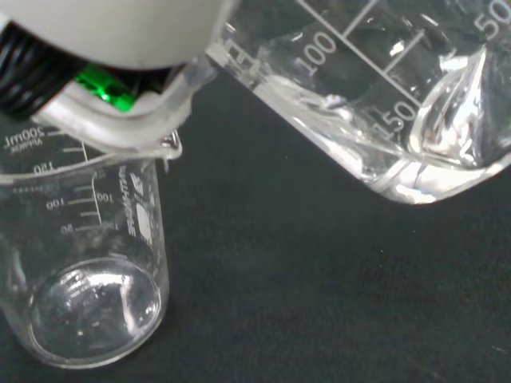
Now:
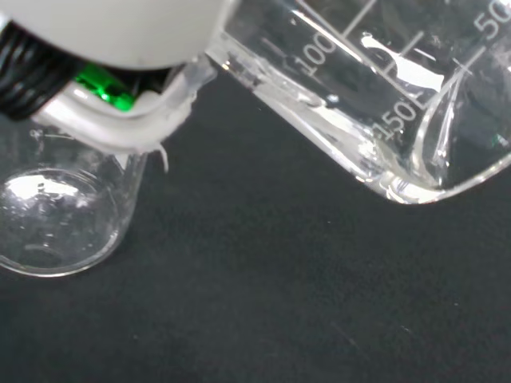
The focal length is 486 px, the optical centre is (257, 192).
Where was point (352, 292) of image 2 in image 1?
[424, 320]
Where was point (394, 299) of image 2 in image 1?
[477, 318]
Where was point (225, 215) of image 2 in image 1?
[267, 267]
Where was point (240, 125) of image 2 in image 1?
[269, 178]
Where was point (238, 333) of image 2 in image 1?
out of view
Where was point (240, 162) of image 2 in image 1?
[275, 212]
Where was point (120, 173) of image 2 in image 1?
[151, 249]
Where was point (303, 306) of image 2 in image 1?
[370, 346]
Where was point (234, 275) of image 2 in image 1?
[286, 328]
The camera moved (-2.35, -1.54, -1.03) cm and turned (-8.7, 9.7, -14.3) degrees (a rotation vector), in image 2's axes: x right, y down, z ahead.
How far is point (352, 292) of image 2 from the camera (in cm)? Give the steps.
In image 1: (424, 320)
Lens distortion: small
With the camera's turn undone = (424, 320) rotated by (8.7, -9.7, 14.3) degrees = (308, 266)
Shift in x = 308 − 352 = -44 px
Pixels from centre = 308 − 257 = 51 px
Depth = (focal length × move right − pixels from centre × move ahead) ÷ shift = (486 × (-2.35) − 51 × (-1.03)) ÷ (-44) = (-1142.1 − (-52.53)) ÷ (-44) = -1089.57 ÷ (-44) = 24.8 cm
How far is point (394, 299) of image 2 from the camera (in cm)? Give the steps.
In image 1: (477, 318)
Lens distortion: small
With the camera's turn undone = (477, 318) rotated by (8.7, -9.7, 14.3) degrees = (354, 274)
Shift in x = 354 − 394 = -40 px
Pixels from centre = 354 − 257 = 97 px
Depth = (focal length × move right − pixels from centre × move ahead) ÷ shift = (486 × (-2.35) − 97 × (-1.03)) ÷ (-40) = (-1142.1 − (-99.91)) ÷ (-40) = -1042.19 ÷ (-40) = 26.1 cm
